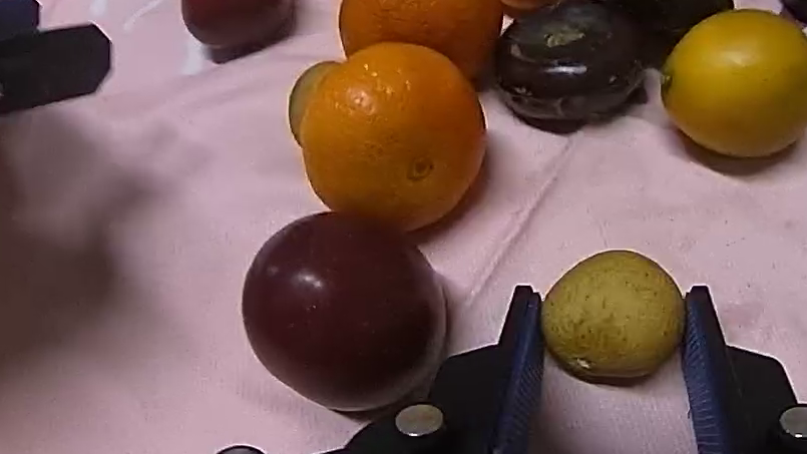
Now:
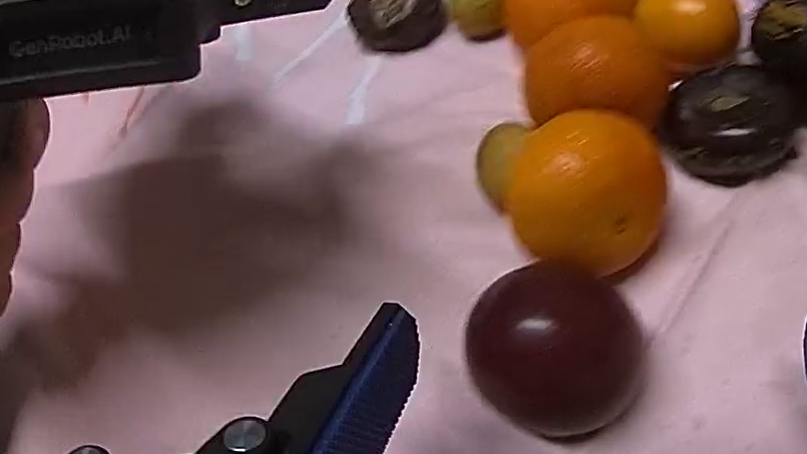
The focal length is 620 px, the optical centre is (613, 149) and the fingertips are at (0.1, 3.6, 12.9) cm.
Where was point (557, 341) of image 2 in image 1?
[328, 299]
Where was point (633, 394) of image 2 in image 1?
[432, 365]
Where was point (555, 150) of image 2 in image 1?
[347, 83]
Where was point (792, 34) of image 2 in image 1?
out of view
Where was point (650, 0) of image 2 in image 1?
out of view
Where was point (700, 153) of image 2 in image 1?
[526, 93]
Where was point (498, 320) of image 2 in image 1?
[272, 276]
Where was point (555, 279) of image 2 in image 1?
[342, 230]
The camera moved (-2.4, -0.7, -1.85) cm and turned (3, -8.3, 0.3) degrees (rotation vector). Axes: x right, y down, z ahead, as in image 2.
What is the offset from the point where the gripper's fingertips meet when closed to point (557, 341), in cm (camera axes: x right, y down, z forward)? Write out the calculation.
In image 1: (328, 299)
Lens distortion: too large to triangulate
Depth ≈ 12.0 cm
Right of the camera = (x - centre x) × depth / focal length = (557 - 613) × 12.0 / 620 = -1.1 cm
Down from the camera = (y - centre y) × depth / focal length = (341 - 149) × 12.0 / 620 = 3.7 cm
Offset = (right, down, depth) - fingertips = (-1.1, 3.7, 12.0) - (0.1, 3.6, 12.9) = (-1.2, 0.1, -0.9) cm
Between the fingers? yes
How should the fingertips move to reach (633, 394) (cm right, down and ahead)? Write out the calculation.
In image 1: (432, 365)
Lens distortion: too large to triangulate
Depth ≈ 13.0 cm
Right of the camera ≈ 0.4 cm
Down from the camera ≈ 5.4 cm
Offset = (right, down, depth) - fingertips = (0.4, 5.4, 13.0) - (0.1, 3.6, 12.9) = (0.3, 1.8, 0.1) cm
Between the fingers? maybe
